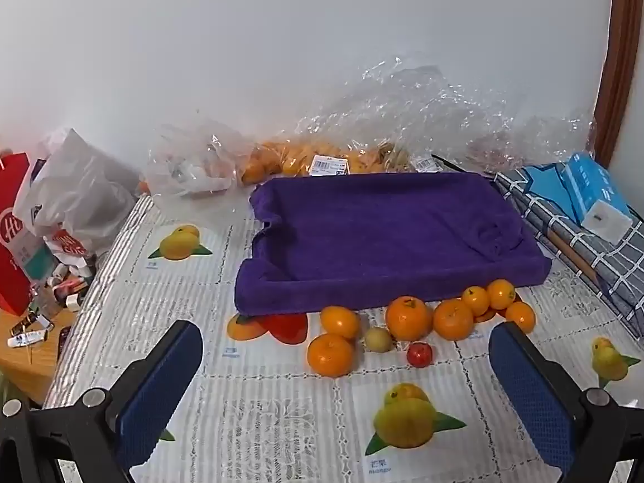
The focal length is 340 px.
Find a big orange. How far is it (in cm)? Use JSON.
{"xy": [409, 320], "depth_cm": 30.6}
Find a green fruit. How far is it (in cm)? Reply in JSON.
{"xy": [378, 340], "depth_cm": 30.2}
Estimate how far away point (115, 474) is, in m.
0.040
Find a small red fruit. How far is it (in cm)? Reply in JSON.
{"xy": [418, 353], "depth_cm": 29.0}
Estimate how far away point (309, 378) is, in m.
0.286
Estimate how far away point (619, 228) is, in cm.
40.7
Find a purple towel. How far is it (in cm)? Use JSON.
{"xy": [356, 242], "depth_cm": 43.0}
